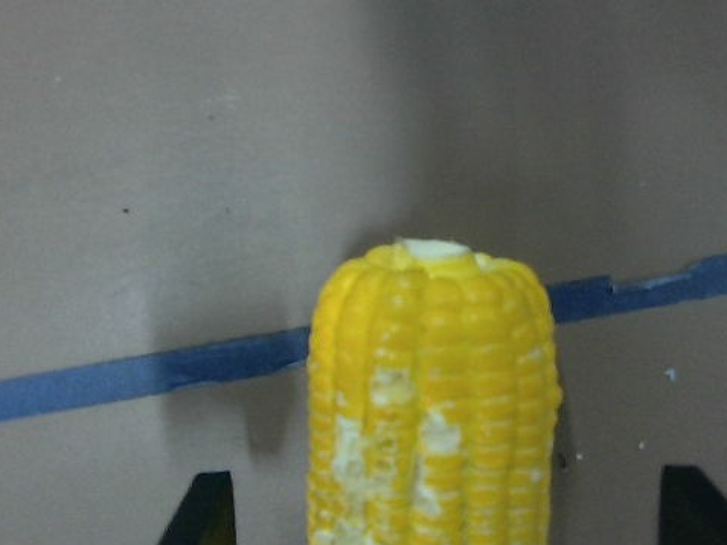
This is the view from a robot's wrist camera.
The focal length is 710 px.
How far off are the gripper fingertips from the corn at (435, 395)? 4.9 cm
